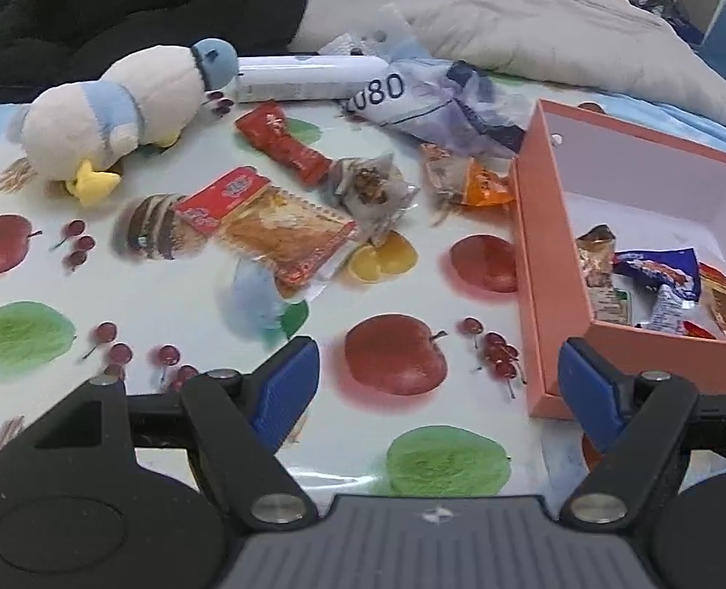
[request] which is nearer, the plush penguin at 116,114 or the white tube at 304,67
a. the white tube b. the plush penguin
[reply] b
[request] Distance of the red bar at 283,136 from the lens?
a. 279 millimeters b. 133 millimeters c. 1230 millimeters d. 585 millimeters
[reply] d
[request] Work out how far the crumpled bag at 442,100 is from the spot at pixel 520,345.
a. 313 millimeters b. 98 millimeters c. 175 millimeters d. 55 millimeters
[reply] a
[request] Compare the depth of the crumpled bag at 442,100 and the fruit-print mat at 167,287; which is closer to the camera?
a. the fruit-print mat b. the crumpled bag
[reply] a
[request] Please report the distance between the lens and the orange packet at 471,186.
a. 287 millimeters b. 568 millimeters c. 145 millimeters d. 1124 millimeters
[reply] b
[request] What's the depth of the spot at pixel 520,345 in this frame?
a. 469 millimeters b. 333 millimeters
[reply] a
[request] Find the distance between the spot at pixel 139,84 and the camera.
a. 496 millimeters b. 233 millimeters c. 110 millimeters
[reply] a
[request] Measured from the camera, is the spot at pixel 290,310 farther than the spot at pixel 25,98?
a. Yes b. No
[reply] b
